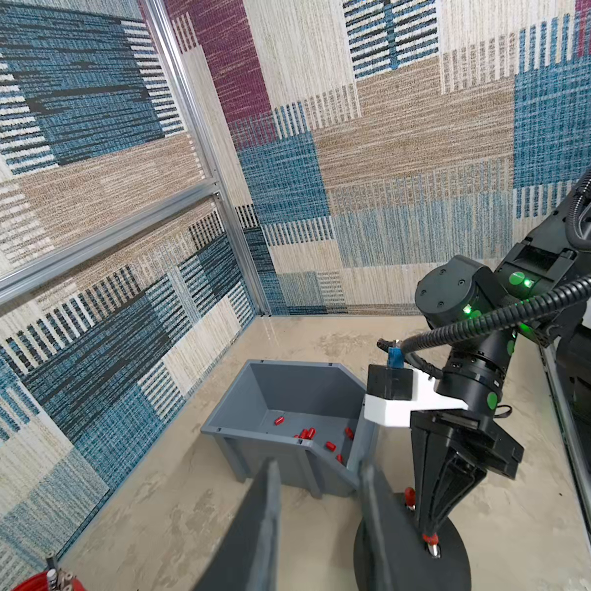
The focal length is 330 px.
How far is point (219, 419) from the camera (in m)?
0.536
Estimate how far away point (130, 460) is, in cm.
65.2
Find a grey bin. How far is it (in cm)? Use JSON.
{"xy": [306, 392], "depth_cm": 61.3}
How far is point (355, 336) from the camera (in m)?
0.806
